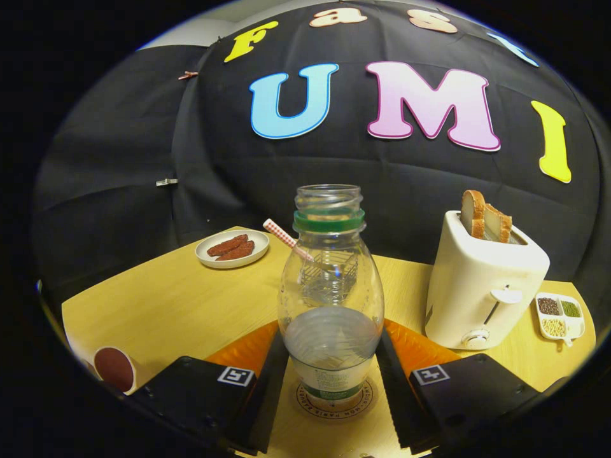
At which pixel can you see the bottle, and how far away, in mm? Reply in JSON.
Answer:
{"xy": [331, 298], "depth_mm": 91}

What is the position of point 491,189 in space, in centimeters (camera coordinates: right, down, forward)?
(43.8, -12.0, 34.6)

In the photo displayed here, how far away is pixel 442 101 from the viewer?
1.115 ft

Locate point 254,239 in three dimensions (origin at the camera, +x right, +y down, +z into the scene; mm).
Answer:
(-151, 34, 598)

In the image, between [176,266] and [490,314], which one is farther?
[176,266]

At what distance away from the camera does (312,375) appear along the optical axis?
0.10m

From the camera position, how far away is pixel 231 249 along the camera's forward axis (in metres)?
0.53

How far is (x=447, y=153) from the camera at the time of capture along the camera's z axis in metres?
0.38

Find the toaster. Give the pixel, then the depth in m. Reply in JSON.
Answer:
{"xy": [481, 286], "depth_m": 0.135}

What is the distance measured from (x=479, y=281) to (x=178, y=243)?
1226 mm

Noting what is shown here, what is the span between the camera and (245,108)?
64.4cm

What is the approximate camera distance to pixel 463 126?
337mm

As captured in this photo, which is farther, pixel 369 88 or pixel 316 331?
pixel 369 88

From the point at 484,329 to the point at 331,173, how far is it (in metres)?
0.53

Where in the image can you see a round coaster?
[333, 407]

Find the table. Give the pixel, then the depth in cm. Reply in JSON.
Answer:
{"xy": [176, 305], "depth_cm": 31.5}

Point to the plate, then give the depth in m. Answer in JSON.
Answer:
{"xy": [231, 248], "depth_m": 0.530}

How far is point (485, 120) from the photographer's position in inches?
11.67

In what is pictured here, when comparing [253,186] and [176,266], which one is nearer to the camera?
[176,266]

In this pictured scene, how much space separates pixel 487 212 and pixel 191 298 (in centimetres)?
53.2

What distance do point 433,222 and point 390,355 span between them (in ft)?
1.52

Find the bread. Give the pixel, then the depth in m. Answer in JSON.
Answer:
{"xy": [491, 218], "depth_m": 0.198}

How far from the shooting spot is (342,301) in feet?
0.30
